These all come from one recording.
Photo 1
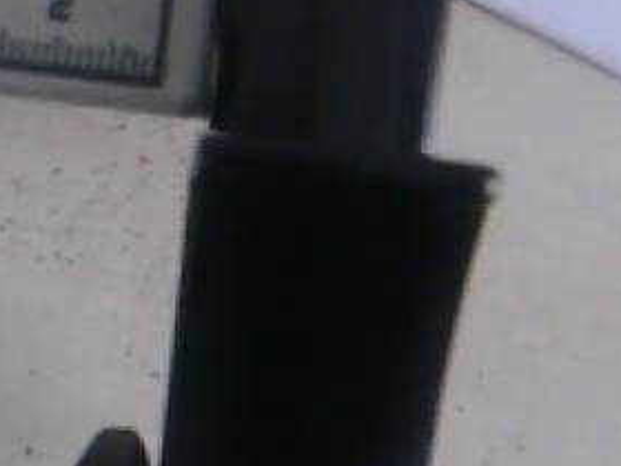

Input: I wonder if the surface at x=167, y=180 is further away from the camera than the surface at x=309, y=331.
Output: Yes
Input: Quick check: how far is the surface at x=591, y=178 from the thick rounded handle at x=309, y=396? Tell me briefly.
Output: Around 81 mm.
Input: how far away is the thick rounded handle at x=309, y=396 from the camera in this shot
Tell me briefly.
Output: Approximately 72 mm.
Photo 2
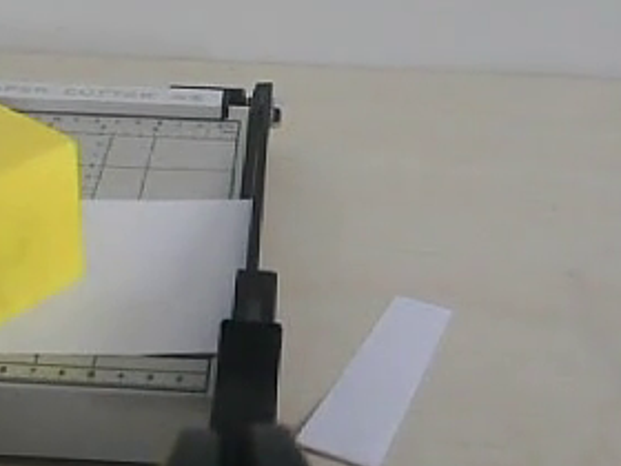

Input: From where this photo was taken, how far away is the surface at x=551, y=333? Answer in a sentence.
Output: It's roughly 465 mm from the lens.
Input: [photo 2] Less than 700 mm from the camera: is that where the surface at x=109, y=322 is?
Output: Yes
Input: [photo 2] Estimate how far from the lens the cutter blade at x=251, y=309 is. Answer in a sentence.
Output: It's roughly 357 mm from the lens.
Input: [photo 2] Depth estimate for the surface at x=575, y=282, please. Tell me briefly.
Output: Roughly 496 mm.
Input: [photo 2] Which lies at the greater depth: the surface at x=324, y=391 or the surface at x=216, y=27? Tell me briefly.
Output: the surface at x=216, y=27
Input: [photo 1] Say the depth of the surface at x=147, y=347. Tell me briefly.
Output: Close to 143 mm.
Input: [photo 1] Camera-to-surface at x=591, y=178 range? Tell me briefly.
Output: 143 mm, roughly.
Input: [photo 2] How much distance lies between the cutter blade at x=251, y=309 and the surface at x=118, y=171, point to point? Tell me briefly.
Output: Around 158 mm, point to point.
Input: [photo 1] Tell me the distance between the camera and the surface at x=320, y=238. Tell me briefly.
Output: About 71 mm.
